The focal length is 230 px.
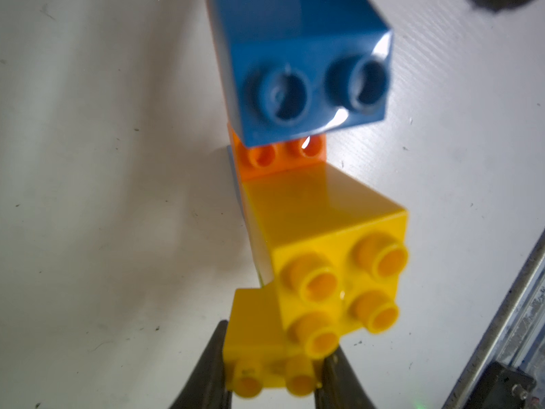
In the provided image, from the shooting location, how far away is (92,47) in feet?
0.360

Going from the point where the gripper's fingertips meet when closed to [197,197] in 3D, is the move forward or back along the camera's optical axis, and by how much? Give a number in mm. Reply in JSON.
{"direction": "forward", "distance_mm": 39}

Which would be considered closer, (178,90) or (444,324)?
(178,90)

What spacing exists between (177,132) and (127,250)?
0.070 meters

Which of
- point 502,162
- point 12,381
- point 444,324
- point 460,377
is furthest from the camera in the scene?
point 460,377

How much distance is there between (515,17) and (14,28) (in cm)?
29.8

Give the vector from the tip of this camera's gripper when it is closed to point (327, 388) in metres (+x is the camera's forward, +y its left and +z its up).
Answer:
(-0.027, -0.016, -0.002)

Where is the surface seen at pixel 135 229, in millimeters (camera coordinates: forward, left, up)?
(130, 78, -13)

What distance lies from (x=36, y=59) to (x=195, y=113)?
0.071 meters

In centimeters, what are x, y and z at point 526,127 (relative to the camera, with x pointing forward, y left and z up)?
(18.4, -20.7, 5.9)

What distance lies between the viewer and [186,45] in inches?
4.66

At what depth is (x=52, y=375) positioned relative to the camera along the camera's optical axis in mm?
136

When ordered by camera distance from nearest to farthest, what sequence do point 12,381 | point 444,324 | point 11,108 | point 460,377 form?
1. point 11,108
2. point 12,381
3. point 444,324
4. point 460,377

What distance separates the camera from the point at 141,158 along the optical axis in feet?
0.407

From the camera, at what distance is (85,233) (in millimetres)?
125

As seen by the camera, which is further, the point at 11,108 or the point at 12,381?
the point at 12,381

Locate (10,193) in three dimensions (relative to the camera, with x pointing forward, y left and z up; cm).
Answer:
(11.4, 13.0, 0.5)

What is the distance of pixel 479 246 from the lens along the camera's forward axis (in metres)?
0.199

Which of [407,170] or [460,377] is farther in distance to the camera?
[460,377]

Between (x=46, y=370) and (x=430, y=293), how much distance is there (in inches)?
10.92

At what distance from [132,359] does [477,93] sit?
11.57 inches

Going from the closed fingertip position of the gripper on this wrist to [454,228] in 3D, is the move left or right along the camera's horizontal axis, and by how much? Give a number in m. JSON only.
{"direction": "right", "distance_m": 0.151}

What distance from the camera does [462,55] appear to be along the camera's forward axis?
156 millimetres

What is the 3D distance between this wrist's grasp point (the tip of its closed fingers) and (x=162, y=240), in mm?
82

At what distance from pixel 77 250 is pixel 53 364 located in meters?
0.069

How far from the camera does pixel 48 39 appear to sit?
0.105 m

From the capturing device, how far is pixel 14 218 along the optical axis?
4.56 inches
